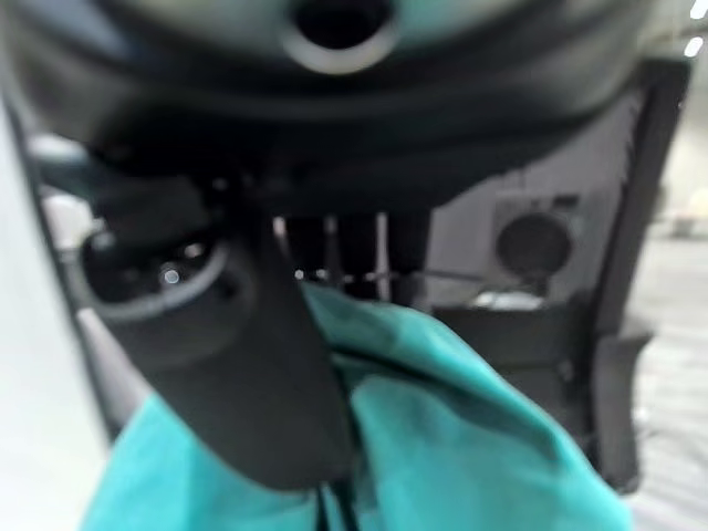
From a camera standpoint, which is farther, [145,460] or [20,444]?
[20,444]

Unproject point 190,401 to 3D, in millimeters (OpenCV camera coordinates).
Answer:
(-37, 28, 76)

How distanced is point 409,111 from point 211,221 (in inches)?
1.74

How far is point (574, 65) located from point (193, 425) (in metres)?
0.110

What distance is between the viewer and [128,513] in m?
0.080

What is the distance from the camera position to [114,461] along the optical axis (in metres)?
0.089

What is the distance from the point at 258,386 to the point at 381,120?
6.2cm

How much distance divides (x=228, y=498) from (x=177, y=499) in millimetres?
12

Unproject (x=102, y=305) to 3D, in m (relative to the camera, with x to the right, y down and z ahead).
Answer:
(-0.049, 0.006, 0.065)

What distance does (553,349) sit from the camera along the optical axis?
38.9 centimetres

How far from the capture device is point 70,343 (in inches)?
9.43

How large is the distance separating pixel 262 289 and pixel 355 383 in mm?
47

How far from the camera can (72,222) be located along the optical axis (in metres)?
0.252

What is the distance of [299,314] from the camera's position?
82mm

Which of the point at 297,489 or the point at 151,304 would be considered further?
the point at 297,489

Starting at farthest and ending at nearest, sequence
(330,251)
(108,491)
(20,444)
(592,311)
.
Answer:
1. (592,311)
2. (20,444)
3. (330,251)
4. (108,491)

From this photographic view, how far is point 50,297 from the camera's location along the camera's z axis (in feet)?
0.747

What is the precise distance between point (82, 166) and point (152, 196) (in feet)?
0.045

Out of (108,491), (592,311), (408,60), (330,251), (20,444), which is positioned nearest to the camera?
(408,60)

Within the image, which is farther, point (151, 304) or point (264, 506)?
point (264, 506)

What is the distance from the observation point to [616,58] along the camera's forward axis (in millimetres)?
64

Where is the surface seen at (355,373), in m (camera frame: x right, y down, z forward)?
(0.001, 0.030, 0.105)

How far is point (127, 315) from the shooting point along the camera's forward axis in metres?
0.066
